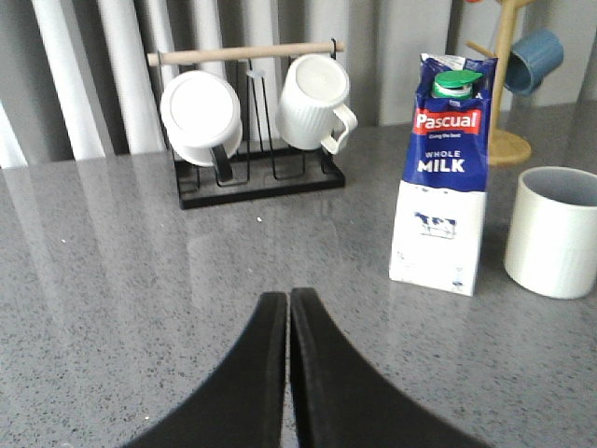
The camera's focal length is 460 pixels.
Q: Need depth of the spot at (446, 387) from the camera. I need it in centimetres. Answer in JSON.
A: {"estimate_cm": 34.2}
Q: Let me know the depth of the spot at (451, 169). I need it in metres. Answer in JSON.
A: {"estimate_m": 0.380}
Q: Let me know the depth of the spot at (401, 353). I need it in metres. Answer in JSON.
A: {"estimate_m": 0.371}
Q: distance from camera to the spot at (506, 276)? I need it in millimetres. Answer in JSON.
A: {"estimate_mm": 456}
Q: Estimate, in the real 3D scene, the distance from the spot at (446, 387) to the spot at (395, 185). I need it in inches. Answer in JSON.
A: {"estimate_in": 13.2}
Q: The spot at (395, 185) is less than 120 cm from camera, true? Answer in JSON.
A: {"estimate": true}
